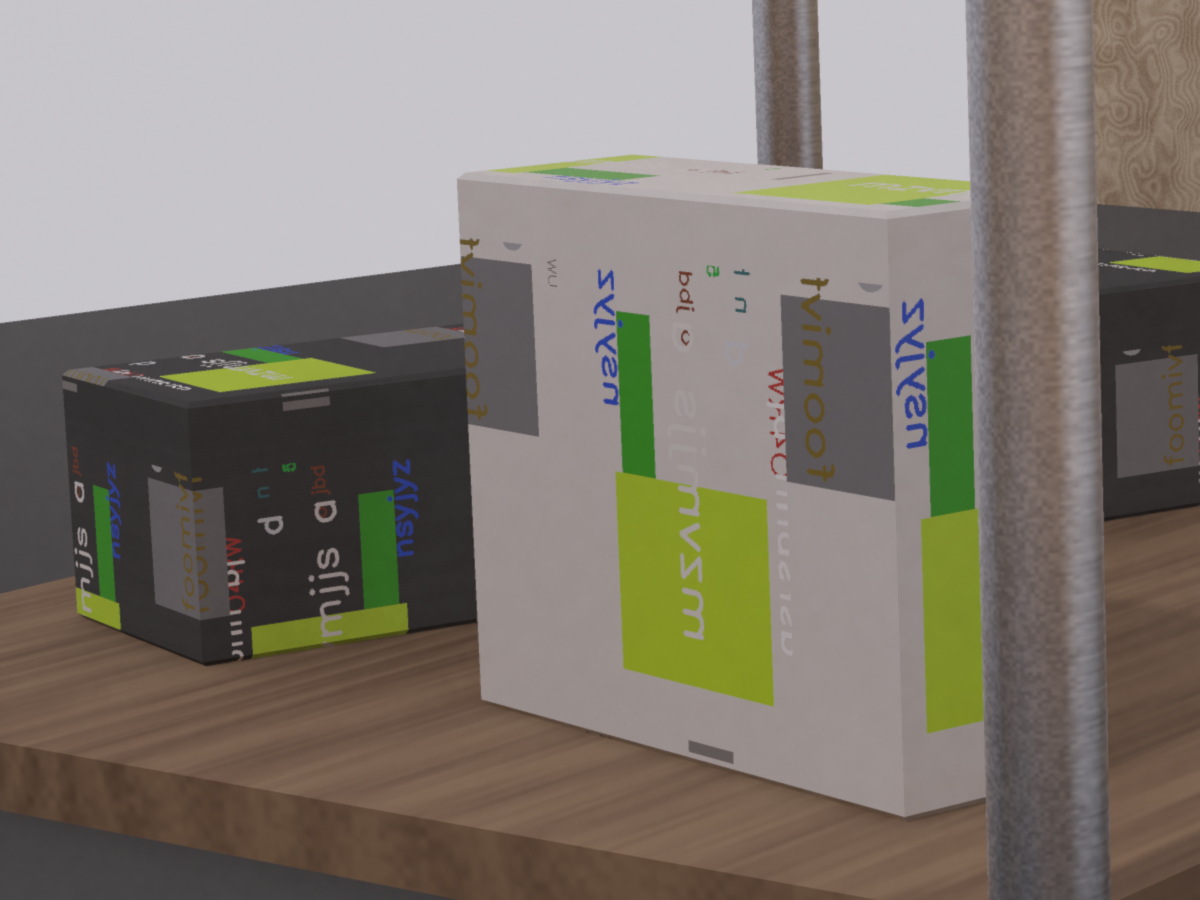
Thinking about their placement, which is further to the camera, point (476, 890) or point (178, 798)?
point (178, 798)

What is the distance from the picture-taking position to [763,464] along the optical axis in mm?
460

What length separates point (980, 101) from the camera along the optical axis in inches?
15.21

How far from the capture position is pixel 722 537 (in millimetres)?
468

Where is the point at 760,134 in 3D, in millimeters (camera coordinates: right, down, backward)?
(31, -61, -749)

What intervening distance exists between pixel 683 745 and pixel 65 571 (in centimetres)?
21.4

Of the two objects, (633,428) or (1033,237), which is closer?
(1033,237)

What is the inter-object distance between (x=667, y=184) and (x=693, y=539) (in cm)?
4.4

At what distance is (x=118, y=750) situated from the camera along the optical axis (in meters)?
0.499

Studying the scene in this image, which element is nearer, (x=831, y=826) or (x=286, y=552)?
(x=831, y=826)

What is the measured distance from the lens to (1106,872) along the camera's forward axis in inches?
15.73

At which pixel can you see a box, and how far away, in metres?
(731, 467), 0.465 metres

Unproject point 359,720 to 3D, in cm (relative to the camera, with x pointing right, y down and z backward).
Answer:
(-3.1, 3.5, -51.0)

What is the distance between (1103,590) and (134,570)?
20.4 centimetres

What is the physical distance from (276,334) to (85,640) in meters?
0.396

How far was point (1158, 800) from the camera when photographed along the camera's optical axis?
45.3 centimetres

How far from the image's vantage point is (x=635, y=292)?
47.6cm

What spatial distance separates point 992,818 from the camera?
39.9 cm
